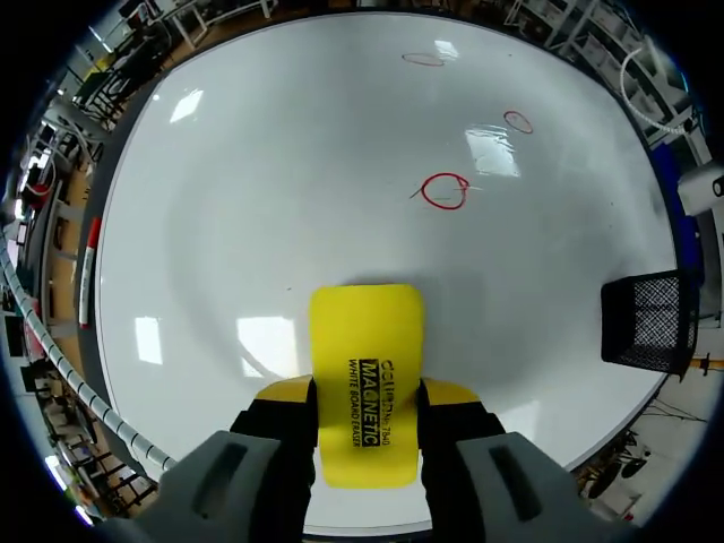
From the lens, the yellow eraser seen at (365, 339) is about 9.2 centimetres away.
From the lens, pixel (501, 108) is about 14.8 centimetres away.
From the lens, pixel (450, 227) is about 13.6 centimetres away.
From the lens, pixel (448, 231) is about 13.6 centimetres away.
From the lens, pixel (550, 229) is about 13.6 centimetres away.
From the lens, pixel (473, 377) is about 12.6 centimetres away.
